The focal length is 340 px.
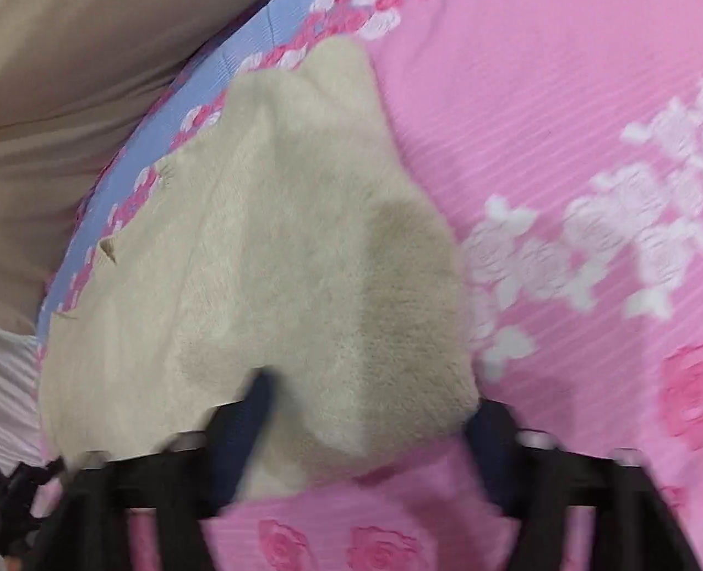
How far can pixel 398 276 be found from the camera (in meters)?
0.109

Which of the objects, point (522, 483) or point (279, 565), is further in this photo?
point (279, 565)

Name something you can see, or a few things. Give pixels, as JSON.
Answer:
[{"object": "lavender-blue border band", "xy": [243, 37]}]

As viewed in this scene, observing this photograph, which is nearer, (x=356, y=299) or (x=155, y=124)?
(x=356, y=299)

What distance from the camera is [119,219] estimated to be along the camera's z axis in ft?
1.133

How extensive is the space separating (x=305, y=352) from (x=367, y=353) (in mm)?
30

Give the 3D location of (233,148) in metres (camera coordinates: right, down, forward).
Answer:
(-0.076, -0.088, 0.197)

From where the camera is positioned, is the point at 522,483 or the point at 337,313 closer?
the point at 522,483

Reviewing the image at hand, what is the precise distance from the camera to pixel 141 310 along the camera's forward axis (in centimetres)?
23.3

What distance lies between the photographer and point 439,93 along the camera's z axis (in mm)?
148

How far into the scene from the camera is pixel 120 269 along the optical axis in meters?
0.278

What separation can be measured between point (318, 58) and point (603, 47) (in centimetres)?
17.0

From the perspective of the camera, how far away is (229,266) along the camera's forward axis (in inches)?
6.77

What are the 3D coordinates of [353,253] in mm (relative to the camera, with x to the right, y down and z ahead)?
(1, -11, 120)

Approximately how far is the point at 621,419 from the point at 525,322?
50mm

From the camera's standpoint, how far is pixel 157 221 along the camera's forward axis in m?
0.252

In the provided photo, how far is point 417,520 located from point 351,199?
0.411ft

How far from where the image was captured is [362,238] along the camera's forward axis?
0.118m
